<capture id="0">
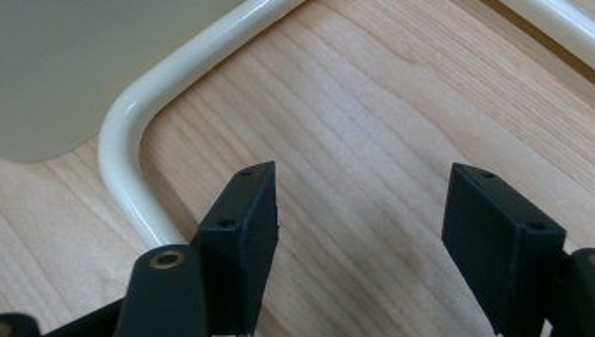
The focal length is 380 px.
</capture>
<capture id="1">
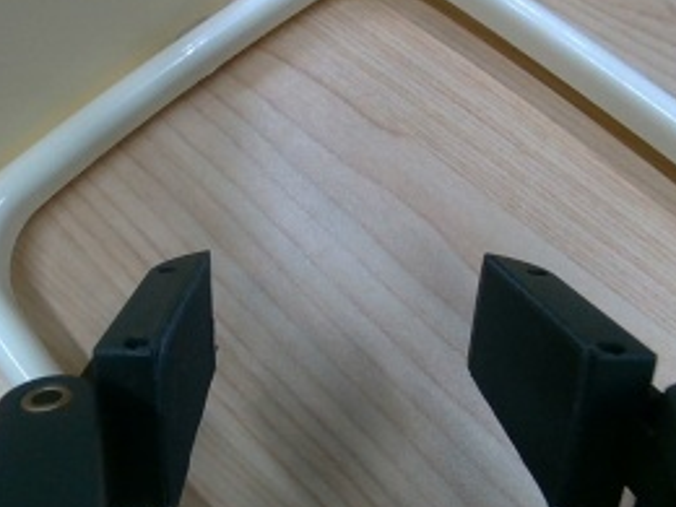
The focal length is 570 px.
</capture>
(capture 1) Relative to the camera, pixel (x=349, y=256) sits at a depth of 141 millimetres.
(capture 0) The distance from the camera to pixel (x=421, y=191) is 124 millimetres.
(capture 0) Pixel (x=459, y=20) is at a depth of 149 millimetres.
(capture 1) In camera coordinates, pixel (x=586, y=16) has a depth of 182 millimetres.
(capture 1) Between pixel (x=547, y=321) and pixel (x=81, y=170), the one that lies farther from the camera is pixel (x=81, y=170).
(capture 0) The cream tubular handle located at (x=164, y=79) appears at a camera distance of 129 millimetres.
